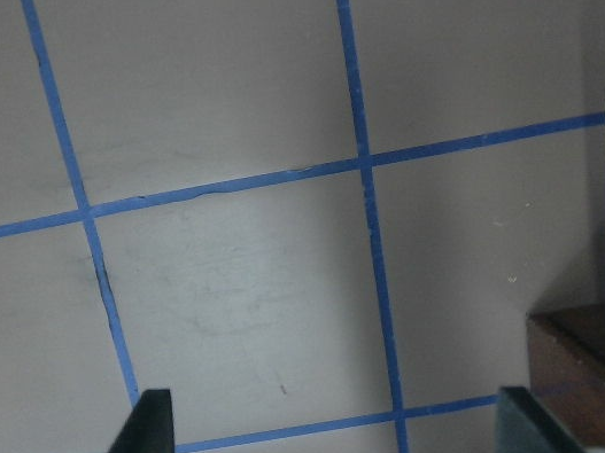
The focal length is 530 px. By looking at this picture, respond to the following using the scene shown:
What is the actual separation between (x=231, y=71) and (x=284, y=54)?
0.046 meters

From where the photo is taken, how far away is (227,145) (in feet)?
1.477

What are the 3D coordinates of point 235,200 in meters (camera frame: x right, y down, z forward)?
(-0.057, -0.023, 0.455)

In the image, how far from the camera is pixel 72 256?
46.2 centimetres

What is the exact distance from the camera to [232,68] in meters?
0.440

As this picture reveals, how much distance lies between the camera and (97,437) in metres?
0.490

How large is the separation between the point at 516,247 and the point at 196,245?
27.7 centimetres

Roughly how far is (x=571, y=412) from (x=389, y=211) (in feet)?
0.685

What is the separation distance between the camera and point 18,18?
1.418 feet

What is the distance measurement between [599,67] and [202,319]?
0.396m

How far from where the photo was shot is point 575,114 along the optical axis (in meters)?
0.446

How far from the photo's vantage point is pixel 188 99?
444 millimetres

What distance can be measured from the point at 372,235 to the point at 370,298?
5.7 cm

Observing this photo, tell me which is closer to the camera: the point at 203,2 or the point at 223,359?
the point at 203,2

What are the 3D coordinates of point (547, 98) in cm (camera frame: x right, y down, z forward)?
(20.1, -10.5, 44.3)

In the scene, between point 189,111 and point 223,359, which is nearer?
point 189,111

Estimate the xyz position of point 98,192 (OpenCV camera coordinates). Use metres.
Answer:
(-0.175, -0.029, 0.453)

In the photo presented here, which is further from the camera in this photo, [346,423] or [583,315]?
[346,423]

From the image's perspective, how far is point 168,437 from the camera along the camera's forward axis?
13.9 cm

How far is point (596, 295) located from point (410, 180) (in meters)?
0.196

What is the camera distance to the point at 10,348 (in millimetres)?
476
